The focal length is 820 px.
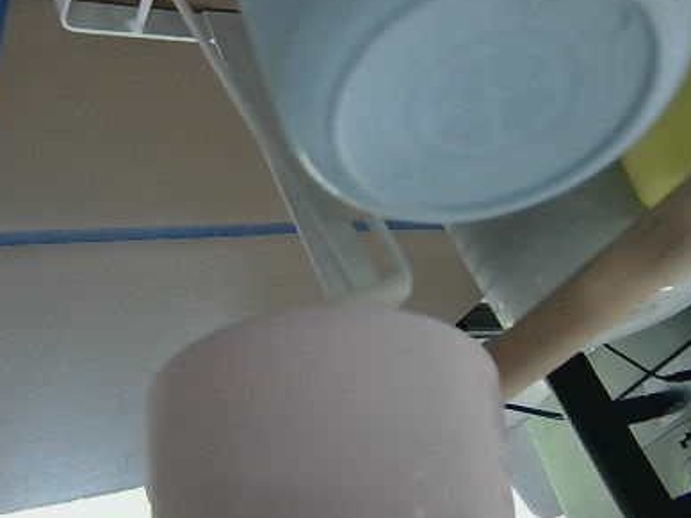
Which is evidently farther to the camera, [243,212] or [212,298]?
[212,298]

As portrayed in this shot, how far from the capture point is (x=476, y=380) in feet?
0.426

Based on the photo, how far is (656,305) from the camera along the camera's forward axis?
235mm

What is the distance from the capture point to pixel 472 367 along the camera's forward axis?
0.130 metres

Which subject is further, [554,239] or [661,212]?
[554,239]

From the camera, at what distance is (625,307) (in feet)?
0.564

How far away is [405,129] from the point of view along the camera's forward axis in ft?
0.379

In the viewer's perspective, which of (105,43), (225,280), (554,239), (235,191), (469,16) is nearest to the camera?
(469,16)

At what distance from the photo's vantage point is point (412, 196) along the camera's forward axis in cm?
12.7

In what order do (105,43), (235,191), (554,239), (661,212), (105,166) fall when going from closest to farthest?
(661,212) < (554,239) < (105,43) < (105,166) < (235,191)

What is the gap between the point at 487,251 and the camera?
0.242 m

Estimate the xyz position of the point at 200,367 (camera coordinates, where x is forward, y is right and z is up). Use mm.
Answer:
(122, -22, -16)

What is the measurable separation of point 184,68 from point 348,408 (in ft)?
0.751

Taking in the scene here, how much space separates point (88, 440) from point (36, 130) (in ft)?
1.141

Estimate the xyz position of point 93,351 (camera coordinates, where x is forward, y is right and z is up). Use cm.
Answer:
(48.3, -15.1, -5.6)

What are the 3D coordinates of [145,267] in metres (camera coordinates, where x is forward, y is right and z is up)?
(0.425, -0.105, -0.005)

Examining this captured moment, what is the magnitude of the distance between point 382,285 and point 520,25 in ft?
0.251

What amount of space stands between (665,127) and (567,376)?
528 mm

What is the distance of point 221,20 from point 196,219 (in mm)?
132

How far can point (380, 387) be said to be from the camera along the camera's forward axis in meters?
0.117

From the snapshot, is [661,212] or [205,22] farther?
[205,22]

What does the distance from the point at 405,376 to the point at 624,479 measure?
0.588 metres

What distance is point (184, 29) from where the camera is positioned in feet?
0.936
